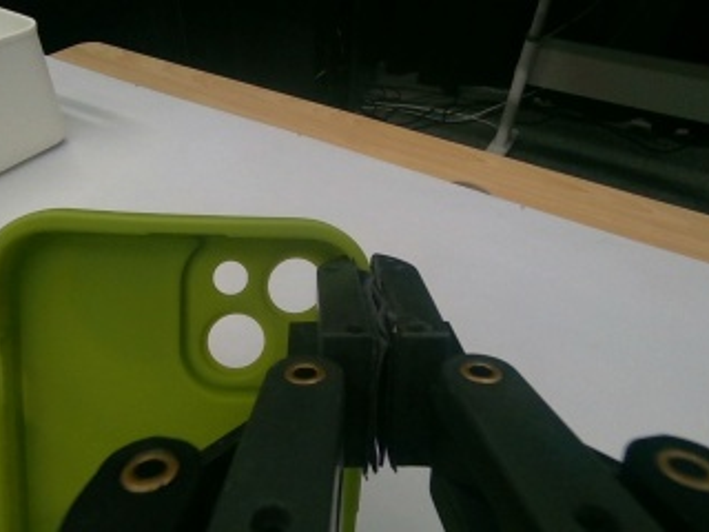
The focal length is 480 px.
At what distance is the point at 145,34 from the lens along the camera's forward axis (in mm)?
1356

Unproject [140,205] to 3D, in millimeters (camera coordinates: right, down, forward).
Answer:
(-158, -45, 344)

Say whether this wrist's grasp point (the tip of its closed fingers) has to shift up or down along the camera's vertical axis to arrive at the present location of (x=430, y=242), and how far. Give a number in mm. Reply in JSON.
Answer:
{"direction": "up", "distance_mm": 22}

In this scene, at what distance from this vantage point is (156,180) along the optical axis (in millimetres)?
367

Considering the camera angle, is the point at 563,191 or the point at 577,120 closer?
the point at 563,191

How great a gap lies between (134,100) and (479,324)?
1.292 ft

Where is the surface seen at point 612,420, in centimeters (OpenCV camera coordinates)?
(12.7, 7.6, 24.6)

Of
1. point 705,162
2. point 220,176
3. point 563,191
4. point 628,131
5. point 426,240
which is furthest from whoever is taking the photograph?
point 628,131

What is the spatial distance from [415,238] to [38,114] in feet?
1.015

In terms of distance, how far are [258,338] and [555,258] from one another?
0.668 feet

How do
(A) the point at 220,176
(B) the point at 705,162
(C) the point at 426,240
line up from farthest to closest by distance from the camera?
(B) the point at 705,162
(A) the point at 220,176
(C) the point at 426,240

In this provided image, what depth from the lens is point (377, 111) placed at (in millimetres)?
1924

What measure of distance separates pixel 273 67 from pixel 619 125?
1.329m

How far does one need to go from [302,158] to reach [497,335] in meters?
0.218

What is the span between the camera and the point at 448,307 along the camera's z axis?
0.964 ft

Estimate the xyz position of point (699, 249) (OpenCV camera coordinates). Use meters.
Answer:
(0.255, -0.012, 0.375)

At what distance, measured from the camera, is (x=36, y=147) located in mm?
373

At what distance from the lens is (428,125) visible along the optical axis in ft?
6.120

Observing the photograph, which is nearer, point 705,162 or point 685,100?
point 685,100

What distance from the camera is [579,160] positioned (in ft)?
5.608

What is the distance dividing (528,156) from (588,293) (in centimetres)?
152.5

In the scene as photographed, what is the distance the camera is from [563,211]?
401 millimetres

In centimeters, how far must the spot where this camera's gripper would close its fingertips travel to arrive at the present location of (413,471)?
14.0

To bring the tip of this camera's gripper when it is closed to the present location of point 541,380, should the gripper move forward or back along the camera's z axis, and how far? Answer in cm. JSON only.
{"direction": "forward", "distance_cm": 14.7}

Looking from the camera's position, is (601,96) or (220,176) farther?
(601,96)

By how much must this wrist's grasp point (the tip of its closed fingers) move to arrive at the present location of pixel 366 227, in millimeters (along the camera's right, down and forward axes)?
(7, -34, 230)

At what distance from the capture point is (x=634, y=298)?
12.16 inches
